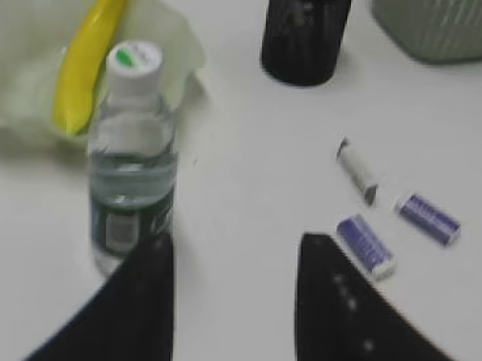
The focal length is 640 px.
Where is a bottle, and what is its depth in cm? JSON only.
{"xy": [134, 162], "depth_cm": 39.4}
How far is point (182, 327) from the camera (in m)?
0.415
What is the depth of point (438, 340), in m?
0.422
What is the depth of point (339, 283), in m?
0.096
